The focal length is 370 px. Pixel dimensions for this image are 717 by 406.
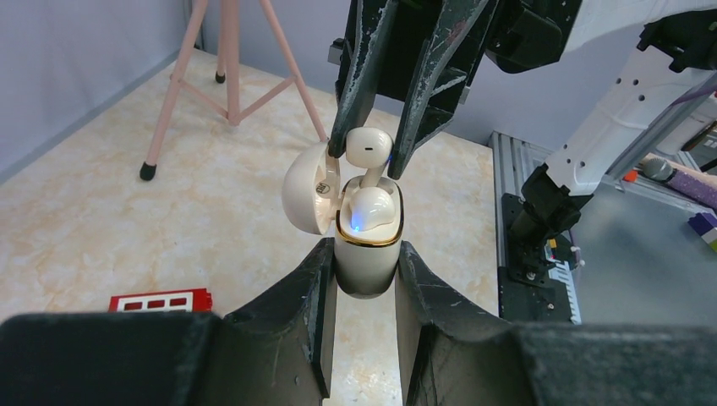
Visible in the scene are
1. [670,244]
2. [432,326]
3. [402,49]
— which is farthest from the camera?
[670,244]

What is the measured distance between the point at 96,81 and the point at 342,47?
636 millimetres

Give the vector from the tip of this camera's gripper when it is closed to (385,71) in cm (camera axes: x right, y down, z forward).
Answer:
(1.1, -8.8, 4.2)

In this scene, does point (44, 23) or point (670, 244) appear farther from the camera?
point (670, 244)

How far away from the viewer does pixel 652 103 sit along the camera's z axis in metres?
0.411

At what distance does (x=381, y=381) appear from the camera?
1.409 feet

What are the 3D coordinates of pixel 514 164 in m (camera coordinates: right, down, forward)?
(0.326, -0.084, 0.791)

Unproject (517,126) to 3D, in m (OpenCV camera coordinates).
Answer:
(0.352, -0.177, 0.840)

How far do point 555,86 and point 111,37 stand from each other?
85.0cm

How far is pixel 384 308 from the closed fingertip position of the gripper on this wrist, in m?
0.367

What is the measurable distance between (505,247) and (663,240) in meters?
0.392

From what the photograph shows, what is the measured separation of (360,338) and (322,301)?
38.4cm

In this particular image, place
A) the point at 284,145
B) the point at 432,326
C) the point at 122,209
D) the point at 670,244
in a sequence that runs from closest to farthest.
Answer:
the point at 432,326 → the point at 122,209 → the point at 284,145 → the point at 670,244

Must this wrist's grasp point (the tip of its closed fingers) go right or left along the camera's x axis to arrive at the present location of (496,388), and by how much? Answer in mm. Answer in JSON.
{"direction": "right", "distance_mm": 16}

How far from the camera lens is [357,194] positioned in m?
0.121

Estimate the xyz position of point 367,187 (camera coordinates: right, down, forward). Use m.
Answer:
(0.001, -0.005, 0.124)

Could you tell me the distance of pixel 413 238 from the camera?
0.586m

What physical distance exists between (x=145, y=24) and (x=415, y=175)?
1.952 ft

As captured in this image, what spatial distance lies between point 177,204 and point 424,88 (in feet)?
1.612

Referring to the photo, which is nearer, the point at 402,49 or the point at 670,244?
the point at 402,49

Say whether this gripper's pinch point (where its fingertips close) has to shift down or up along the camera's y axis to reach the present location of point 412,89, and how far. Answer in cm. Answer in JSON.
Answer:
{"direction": "up", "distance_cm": 6.1}

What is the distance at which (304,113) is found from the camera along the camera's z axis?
0.739 m

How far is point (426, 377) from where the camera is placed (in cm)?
6.8

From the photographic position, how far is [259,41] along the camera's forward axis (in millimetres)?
817

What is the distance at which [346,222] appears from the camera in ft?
0.385

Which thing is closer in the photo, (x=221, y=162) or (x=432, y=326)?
(x=432, y=326)

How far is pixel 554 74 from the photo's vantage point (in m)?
0.743
